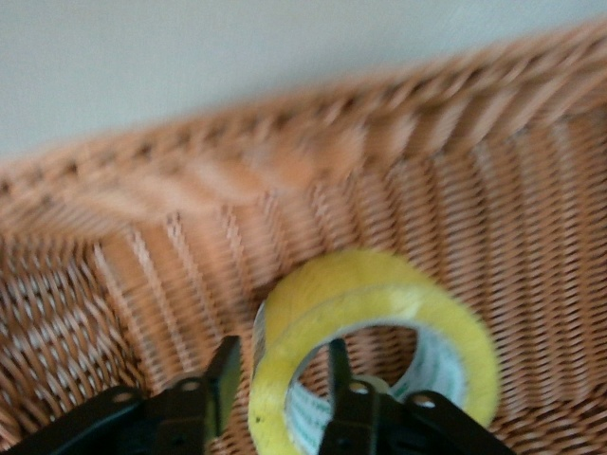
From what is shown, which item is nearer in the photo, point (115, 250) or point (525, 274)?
point (115, 250)

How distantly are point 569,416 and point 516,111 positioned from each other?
7.62 inches

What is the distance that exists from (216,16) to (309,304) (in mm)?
136

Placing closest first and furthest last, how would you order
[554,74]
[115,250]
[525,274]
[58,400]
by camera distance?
[554,74]
[58,400]
[115,250]
[525,274]

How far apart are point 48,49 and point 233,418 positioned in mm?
210

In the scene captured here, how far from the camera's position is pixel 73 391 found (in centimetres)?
16.6

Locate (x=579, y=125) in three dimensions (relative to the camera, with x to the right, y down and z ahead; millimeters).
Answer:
(144, -56, 192)

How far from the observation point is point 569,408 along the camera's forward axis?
0.755ft

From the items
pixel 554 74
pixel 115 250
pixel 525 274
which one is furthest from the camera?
pixel 525 274

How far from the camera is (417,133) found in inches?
6.25

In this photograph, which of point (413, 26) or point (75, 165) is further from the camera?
point (413, 26)

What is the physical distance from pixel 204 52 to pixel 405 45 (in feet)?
0.315

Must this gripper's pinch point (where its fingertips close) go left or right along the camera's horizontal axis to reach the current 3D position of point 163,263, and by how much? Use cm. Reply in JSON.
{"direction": "left", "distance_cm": 6.3}

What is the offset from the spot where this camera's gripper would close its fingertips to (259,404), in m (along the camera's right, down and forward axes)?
(-0.009, 0.009, -0.013)

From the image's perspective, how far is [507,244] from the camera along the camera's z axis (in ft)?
0.672

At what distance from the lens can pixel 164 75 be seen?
6.68 inches

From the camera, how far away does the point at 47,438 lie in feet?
0.308

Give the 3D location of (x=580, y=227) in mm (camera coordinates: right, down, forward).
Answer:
(156, -2, 207)

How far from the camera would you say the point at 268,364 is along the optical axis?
0.481 ft

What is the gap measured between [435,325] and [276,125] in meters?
0.101

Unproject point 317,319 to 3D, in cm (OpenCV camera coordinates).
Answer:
(0.4, 3.5, 14.4)

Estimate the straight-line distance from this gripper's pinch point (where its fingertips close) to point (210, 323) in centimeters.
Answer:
5.6

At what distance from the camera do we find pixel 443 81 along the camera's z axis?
12.4cm

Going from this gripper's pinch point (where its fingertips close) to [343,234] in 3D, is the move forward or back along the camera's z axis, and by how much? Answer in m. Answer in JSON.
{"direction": "forward", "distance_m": 0.030}

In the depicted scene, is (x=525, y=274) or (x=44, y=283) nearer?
(x=44, y=283)

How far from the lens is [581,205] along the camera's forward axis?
0.203m

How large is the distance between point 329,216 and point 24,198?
12.7 cm
